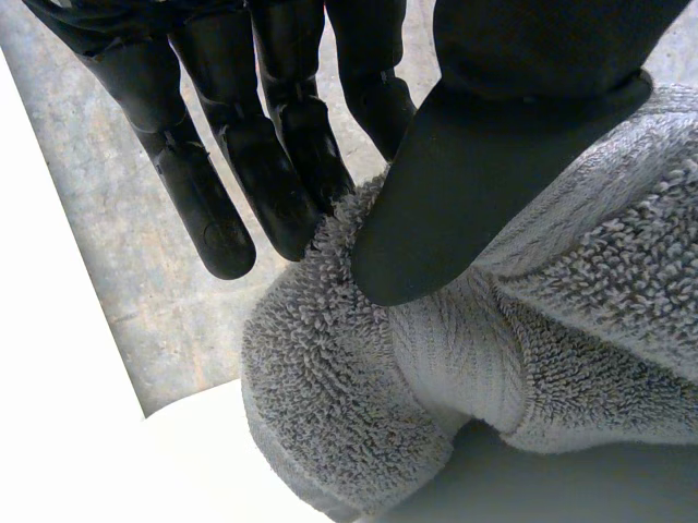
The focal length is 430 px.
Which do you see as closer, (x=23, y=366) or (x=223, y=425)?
(x=23, y=366)

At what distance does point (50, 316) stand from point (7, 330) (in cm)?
7.1

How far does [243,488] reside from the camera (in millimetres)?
361

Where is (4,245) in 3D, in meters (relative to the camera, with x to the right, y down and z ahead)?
(-0.351, -0.020, 0.431)

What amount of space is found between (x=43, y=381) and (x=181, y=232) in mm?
246

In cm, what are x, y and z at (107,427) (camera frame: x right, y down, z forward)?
(-28.6, 19.2, 50.0)

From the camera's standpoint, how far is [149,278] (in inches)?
23.35

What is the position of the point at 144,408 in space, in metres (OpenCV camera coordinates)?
(-0.291, 0.203, 0.602)

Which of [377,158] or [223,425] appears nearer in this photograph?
[223,425]

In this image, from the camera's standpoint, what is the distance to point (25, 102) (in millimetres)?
555

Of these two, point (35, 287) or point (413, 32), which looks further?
point (413, 32)

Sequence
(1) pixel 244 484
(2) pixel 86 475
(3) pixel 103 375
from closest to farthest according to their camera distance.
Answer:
(1) pixel 244 484 → (2) pixel 86 475 → (3) pixel 103 375

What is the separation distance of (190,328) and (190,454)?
0.21 metres

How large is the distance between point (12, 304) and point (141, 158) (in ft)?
0.82

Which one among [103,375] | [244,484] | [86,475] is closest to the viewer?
[244,484]

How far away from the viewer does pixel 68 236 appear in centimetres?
55.5

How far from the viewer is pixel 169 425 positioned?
52.5cm

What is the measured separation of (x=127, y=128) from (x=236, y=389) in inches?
15.08

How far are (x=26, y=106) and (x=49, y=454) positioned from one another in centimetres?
44.1

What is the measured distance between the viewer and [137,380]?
60.2 centimetres

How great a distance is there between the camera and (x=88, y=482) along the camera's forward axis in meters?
0.43

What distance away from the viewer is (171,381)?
61.1cm

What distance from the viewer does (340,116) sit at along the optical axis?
1.989ft
